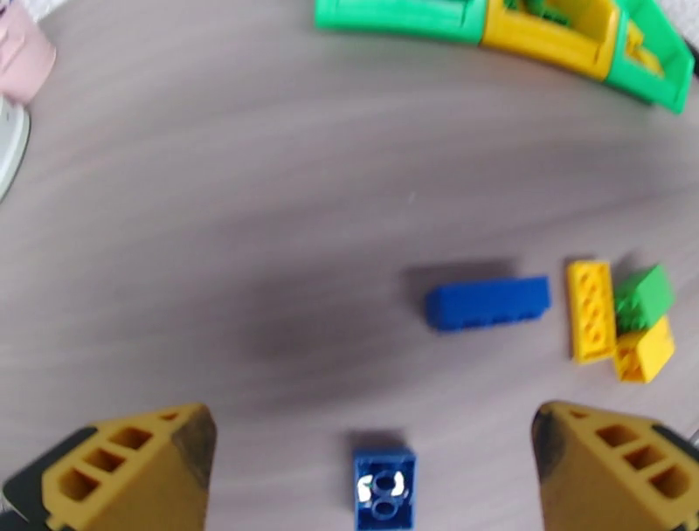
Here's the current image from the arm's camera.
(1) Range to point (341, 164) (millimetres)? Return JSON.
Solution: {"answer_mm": 217}
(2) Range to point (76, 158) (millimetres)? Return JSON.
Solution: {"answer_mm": 206}
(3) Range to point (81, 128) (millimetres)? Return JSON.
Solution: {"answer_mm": 212}
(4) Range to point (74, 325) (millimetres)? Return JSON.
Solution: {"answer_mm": 179}
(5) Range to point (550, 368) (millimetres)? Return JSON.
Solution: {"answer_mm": 199}
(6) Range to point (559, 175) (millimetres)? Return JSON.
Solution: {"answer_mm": 230}
